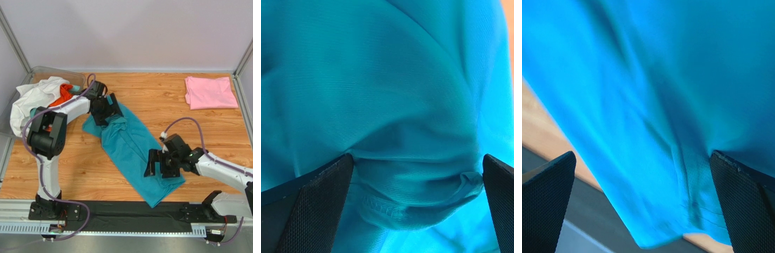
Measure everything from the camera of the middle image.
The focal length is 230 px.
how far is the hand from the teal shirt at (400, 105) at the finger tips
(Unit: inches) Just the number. 1.4
